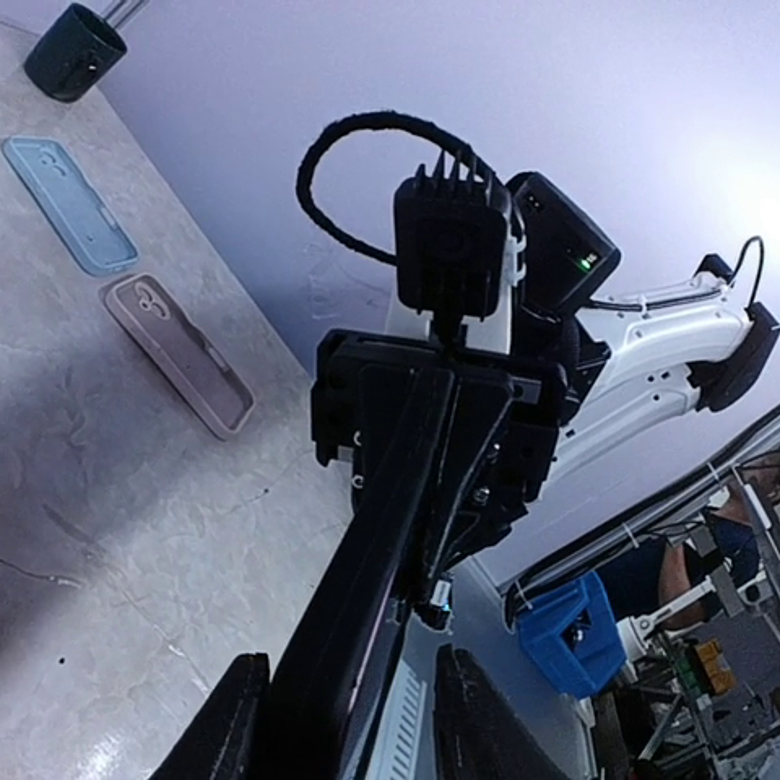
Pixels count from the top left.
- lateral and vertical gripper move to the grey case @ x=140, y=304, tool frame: 168 millimeters left, 46 millimeters down
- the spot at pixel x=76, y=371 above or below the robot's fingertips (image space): above
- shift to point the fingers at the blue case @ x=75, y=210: 222 millimeters left, 35 millimeters up
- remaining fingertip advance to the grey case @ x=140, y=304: 371 millimeters
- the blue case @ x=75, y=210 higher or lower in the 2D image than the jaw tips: higher
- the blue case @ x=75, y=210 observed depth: 421 millimeters
